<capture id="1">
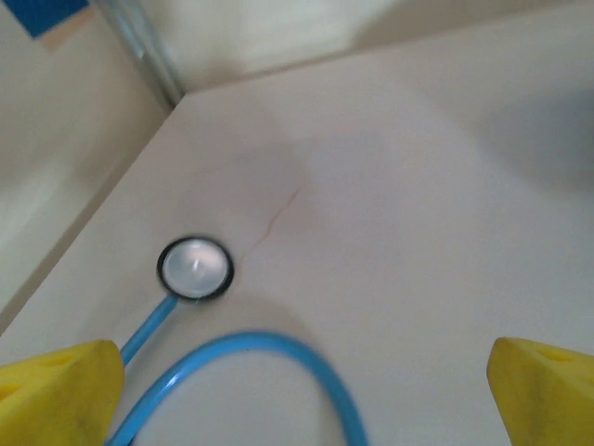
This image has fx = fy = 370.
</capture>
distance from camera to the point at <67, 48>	38.0 centimetres
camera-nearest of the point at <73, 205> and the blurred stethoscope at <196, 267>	the blurred stethoscope at <196, 267>
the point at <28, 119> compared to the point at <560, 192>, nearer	the point at <560, 192>
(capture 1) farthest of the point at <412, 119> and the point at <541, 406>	the point at <412, 119>
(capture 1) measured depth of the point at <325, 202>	25.3 centimetres
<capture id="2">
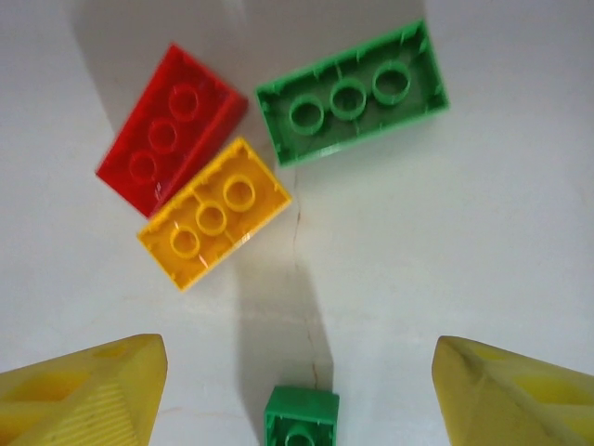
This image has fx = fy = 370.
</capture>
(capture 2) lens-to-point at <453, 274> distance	15.5 centimetres
